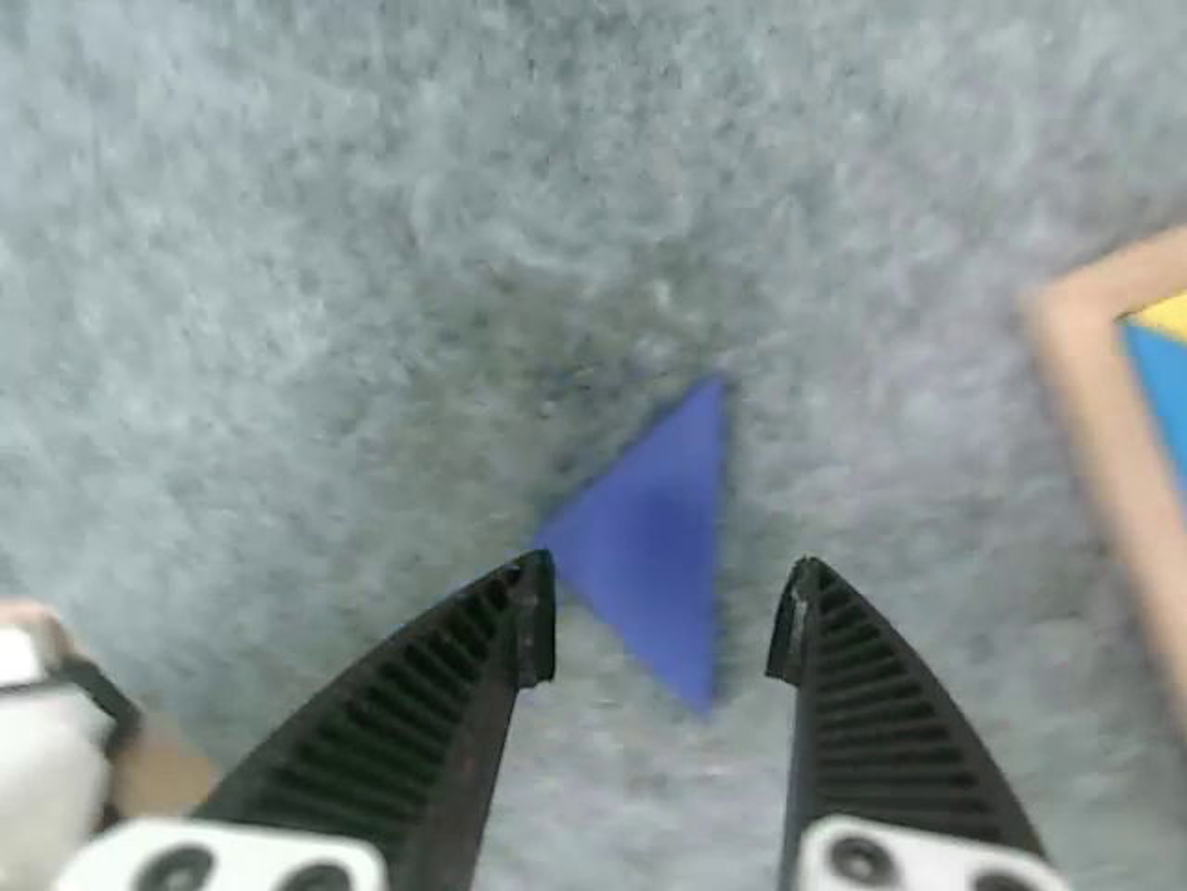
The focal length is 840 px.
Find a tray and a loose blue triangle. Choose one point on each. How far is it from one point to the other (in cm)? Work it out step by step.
Tray: pixel (1095, 398), depth ≈ 16.4 cm
Loose blue triangle: pixel (653, 529), depth ≈ 17.0 cm
Gap in the image plane ≈ 8.9 cm
Depth gap = 17.0 − 16.4 = 0.6 cm
Total distance = √(gap in the image plane² + depth gap²) = √(8.9² + 0.6²) = 8.9 cm
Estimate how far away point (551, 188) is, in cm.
17.1
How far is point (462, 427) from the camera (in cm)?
17.7
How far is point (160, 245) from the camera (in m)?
0.178
